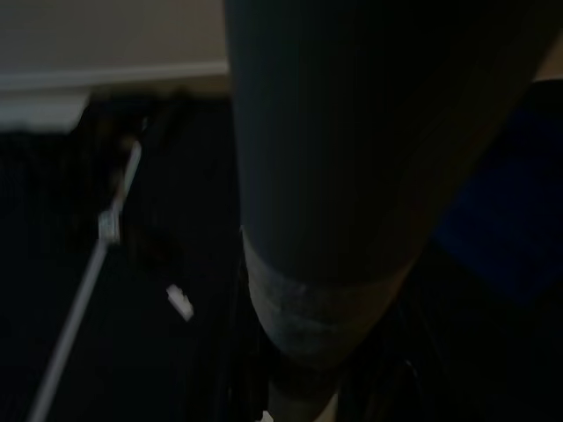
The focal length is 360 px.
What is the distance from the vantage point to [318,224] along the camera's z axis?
0.172 ft

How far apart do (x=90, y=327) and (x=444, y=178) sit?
88.2 cm

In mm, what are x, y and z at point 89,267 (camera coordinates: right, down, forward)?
(-456, 133, 833)

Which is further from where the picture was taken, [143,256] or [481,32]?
[143,256]

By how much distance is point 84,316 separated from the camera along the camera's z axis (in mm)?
784

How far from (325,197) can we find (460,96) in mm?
20

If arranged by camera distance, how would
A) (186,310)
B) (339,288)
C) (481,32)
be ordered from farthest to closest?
(186,310) → (339,288) → (481,32)

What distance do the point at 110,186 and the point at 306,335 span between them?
952 mm

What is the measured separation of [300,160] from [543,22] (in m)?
0.031

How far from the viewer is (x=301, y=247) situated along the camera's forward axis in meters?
0.056

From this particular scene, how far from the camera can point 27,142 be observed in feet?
2.907

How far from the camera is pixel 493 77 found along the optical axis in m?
0.042

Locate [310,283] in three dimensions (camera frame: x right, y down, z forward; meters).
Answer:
(0.004, 0.012, 0.060)

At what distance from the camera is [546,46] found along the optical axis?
1.60 inches

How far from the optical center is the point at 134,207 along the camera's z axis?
34.23 inches

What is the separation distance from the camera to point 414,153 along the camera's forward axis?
1.77 inches

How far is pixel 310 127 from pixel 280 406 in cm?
6.9

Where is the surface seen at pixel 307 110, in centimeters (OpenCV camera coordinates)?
(0.3, -1.2, 4.4)

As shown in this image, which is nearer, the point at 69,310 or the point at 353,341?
the point at 353,341

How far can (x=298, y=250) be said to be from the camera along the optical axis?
0.187 feet

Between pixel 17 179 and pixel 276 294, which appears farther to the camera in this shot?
pixel 17 179

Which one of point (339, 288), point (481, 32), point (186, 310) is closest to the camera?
point (481, 32)
